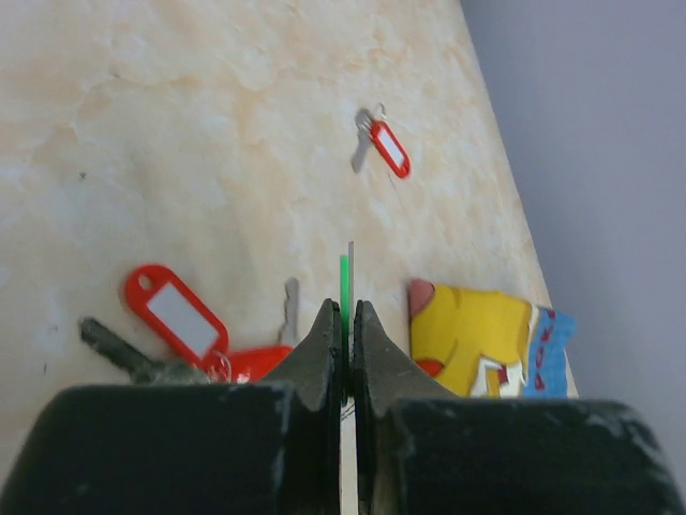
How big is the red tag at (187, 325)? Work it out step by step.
Physical size ≈ 5.1 cm
Opposite edges: (133, 272), (228, 364)
Apparent size = √((228 - 133)² + (364 - 272)²) = 132 px
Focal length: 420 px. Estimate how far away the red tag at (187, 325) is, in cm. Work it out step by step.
Depth = focal length · physical size / apparent size = 420 · 5.1 / 132 = 16.2 cm
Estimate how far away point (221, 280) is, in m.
0.18
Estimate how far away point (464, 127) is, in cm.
41.6
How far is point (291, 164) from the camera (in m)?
0.23
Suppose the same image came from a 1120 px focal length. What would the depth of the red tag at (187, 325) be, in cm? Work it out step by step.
Depth = focal length · physical size / apparent size = 1120 · 5.1 / 132 = 43.3 cm
